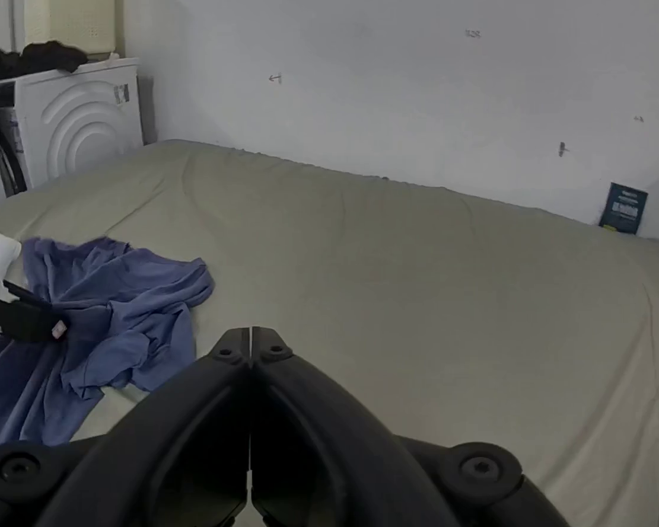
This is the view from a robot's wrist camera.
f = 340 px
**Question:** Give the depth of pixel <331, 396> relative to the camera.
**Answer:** Pixel <331, 396> sits about 8.1cm away.

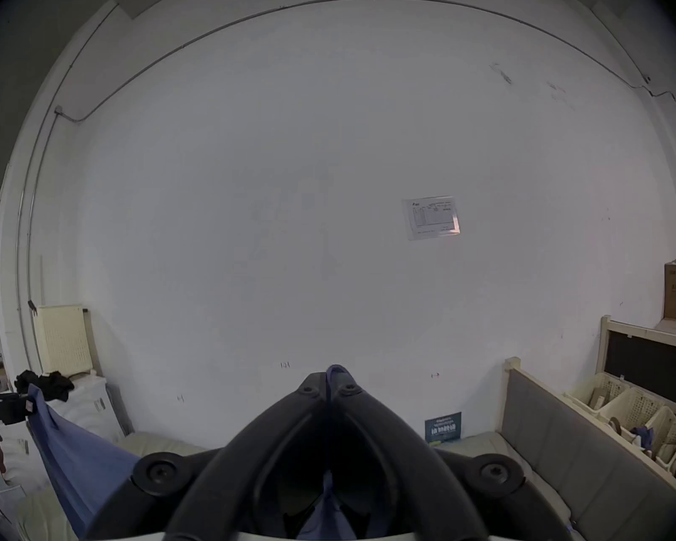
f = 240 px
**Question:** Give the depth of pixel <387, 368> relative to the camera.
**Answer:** Pixel <387, 368> sits about 90.2cm away.

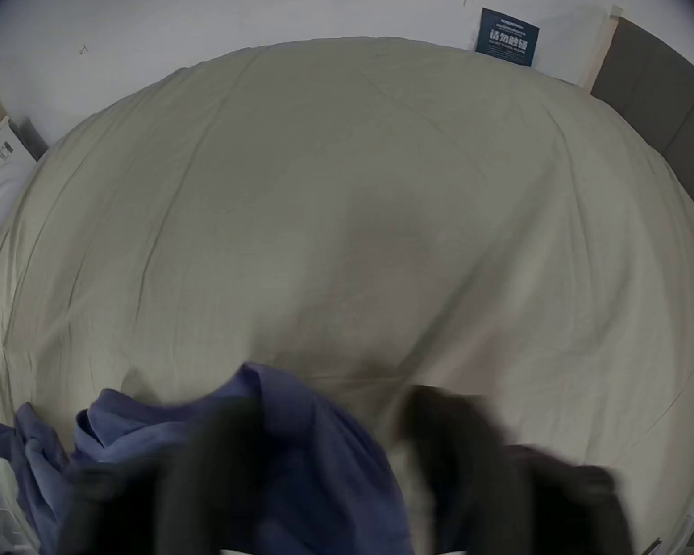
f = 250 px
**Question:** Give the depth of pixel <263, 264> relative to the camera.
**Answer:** Pixel <263, 264> sits about 13.9cm away.

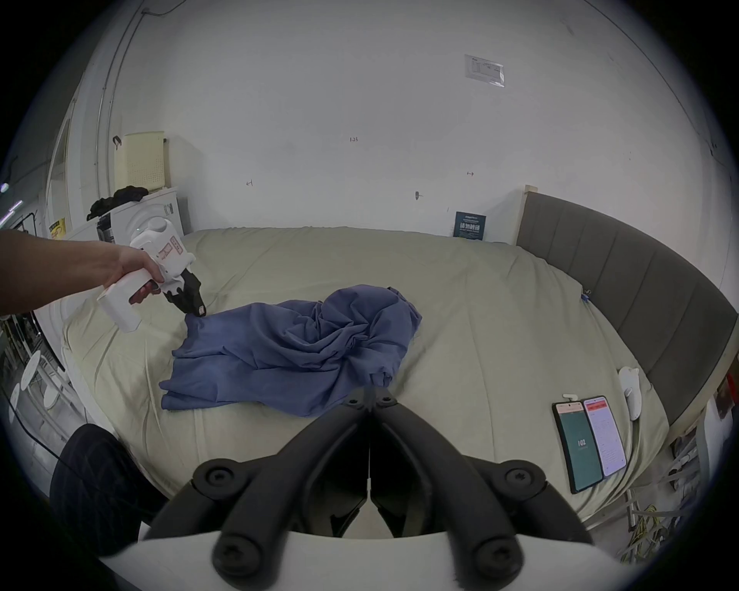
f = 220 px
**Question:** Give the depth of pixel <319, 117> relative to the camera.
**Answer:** Pixel <319, 117> sits about 87.7cm away.

